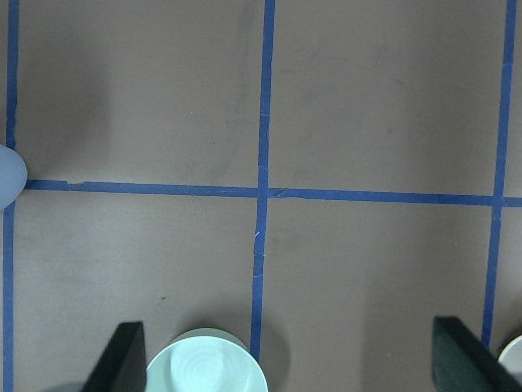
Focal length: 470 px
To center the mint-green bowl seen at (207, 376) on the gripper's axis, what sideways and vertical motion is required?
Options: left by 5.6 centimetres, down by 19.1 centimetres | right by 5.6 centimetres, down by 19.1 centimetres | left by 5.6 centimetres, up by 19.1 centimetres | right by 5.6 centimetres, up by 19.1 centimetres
left by 5.6 centimetres, down by 19.1 centimetres

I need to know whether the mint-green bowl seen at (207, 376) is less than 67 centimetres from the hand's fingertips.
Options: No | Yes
Yes

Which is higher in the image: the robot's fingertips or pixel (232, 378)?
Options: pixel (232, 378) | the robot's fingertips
the robot's fingertips

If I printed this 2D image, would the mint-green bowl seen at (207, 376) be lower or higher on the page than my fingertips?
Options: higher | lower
lower

